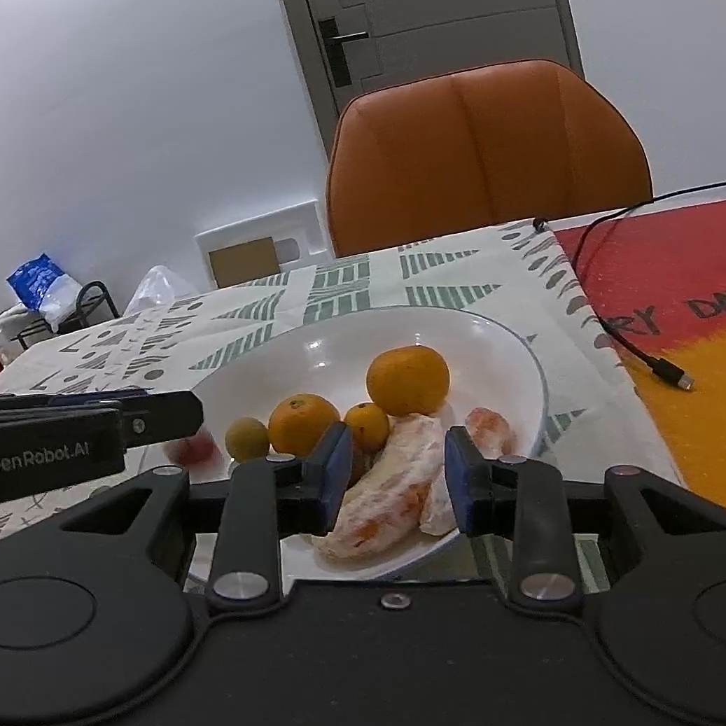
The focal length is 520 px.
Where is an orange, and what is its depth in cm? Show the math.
Location: (407, 379)
Edges: (366, 384), (450, 378)
Apparent size = sqrt((450 - 366)**2 + (384 - 378)**2) = 84 px
True size ~ 4.4 cm
Distance = focal length * true size / apparent size = 520 * 4.4 / 84 = 27.2 cm
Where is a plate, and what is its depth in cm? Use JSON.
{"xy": [513, 353], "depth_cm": 25.7}
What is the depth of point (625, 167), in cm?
68.9
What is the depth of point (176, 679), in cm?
3.9
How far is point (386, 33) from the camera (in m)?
1.49
